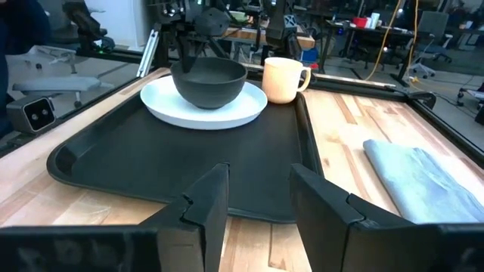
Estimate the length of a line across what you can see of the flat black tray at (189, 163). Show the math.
Actual size ≈ 34.9 cm
Edges: (53, 152), (319, 163)
Apparent size = √((319 − 53)² + (163 − 152)²) = 266 px
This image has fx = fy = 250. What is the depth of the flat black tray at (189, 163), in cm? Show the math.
Distance from the camera = focal length × actual size / apparent size = 250 × 34.9 / 266 = 32.8 cm
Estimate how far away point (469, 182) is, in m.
0.378
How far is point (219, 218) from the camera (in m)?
0.081
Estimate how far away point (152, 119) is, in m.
0.449
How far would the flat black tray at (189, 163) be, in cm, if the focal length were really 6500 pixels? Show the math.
Distance from the camera = focal length × actual size / apparent size = 6500 × 34.9 / 266 = 852.8 cm
